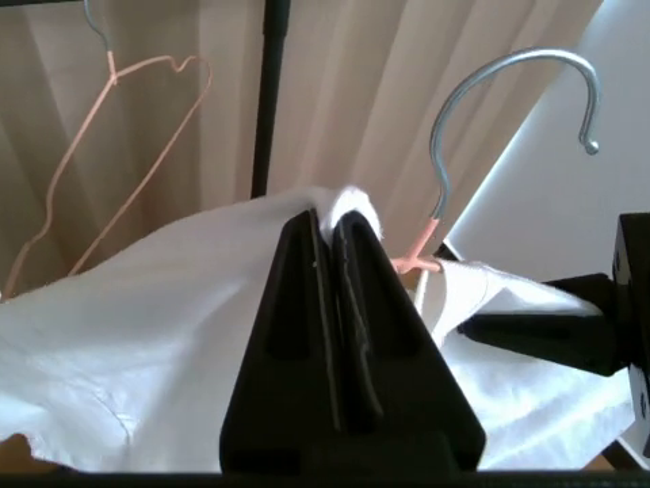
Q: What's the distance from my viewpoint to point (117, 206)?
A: ~34.1 inches
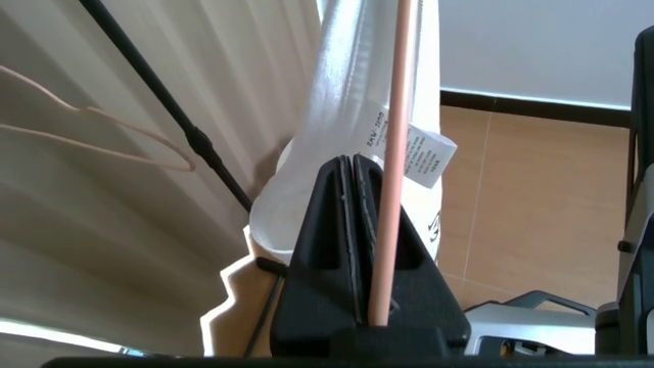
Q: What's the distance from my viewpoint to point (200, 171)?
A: ~41.5 inches
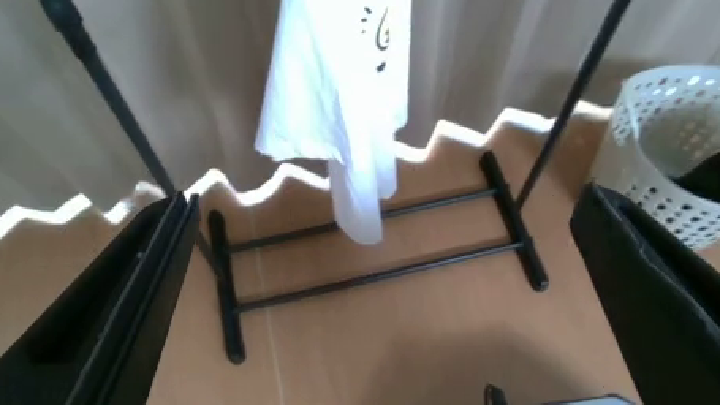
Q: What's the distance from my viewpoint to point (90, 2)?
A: ~34.9 inches
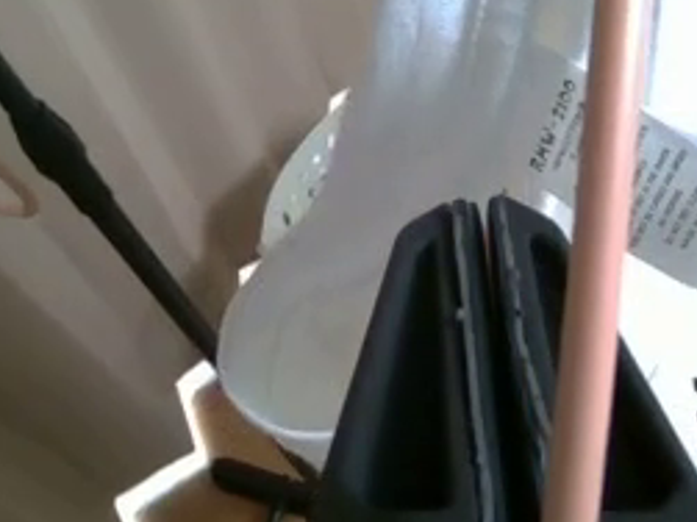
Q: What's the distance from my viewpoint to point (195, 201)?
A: ~52.3 inches
